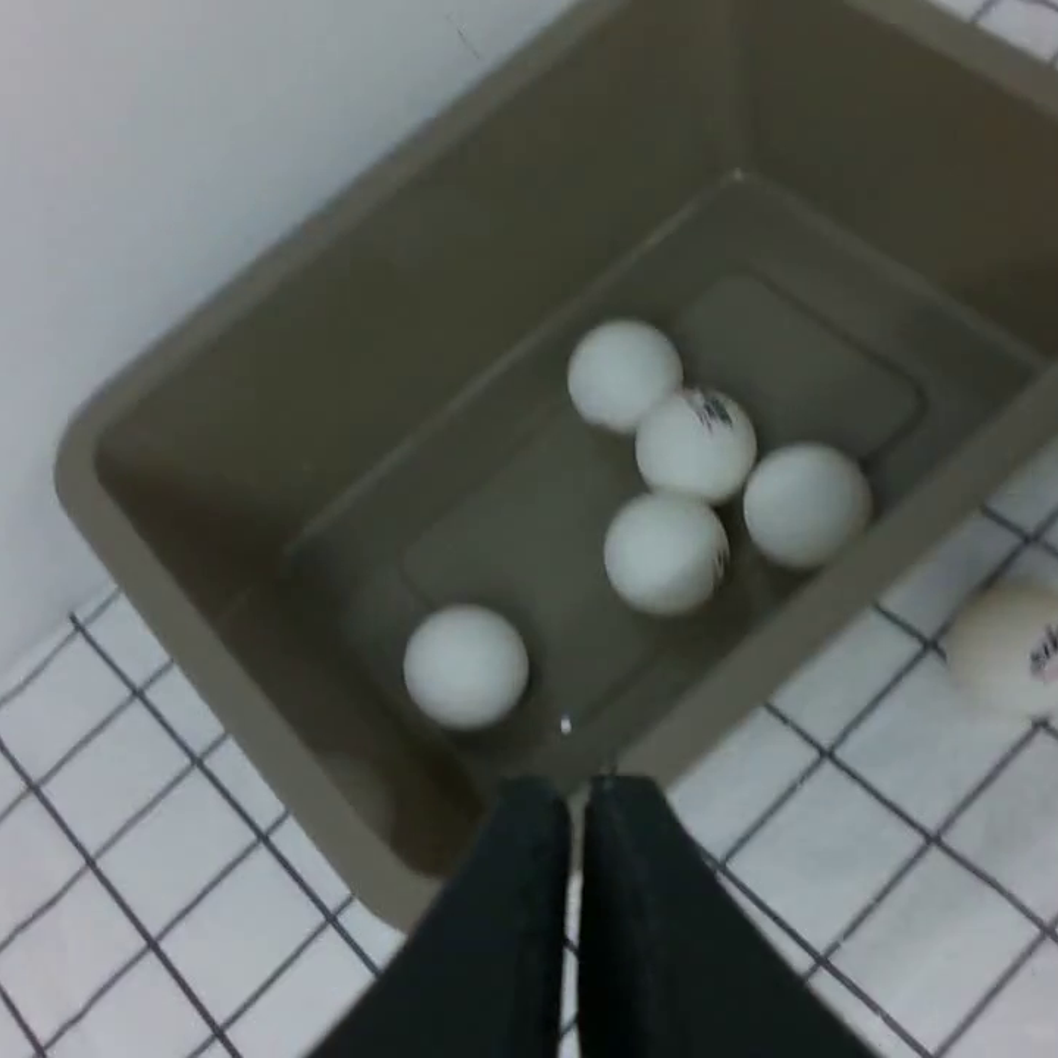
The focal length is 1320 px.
Question: How much jaw opening does the ball at [469, 663] require? Answer in a sentence.
Answer: The ball at [469, 663] is roughly 39mm across.

Question: Give me the depth of the ball at [469, 663]. Answer in a sentence.
Answer: The distance from the camera to the ball at [469, 663] is 409mm.

